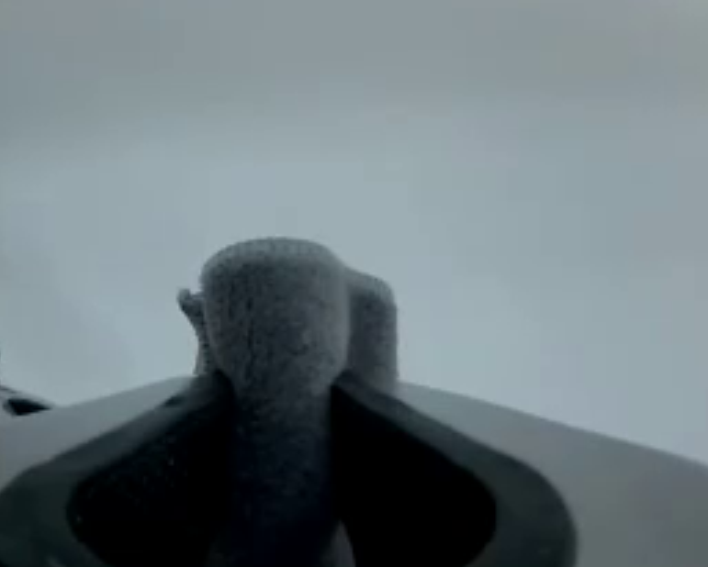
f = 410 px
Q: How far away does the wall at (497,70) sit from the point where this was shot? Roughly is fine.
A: 57 centimeters
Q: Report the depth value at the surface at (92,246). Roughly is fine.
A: 56 centimeters
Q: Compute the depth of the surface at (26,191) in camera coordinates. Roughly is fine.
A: 56 centimeters
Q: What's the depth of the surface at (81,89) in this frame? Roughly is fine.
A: 56 centimeters
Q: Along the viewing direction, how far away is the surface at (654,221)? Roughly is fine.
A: 58 centimeters
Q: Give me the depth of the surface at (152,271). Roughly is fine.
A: 57 centimeters
